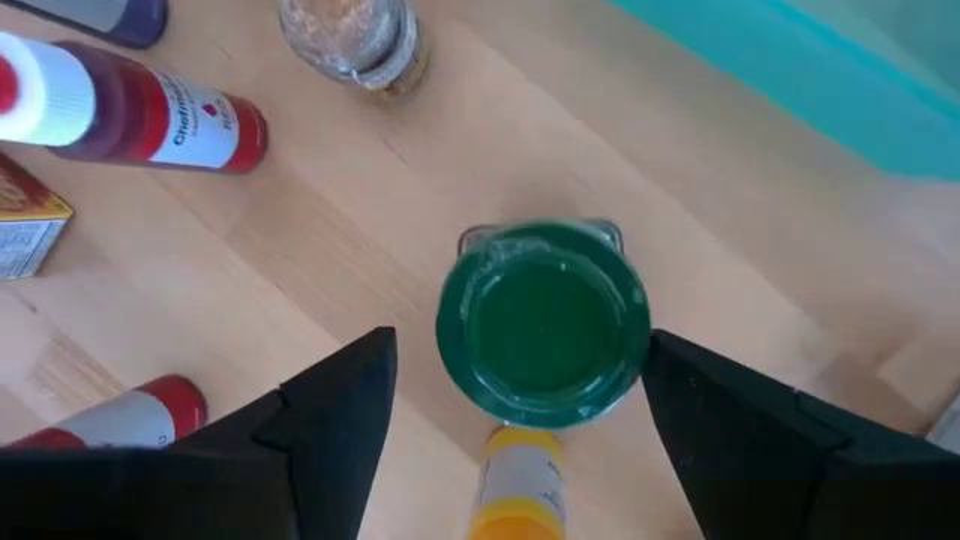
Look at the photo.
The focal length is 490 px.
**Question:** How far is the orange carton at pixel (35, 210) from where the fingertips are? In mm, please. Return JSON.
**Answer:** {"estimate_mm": 237}

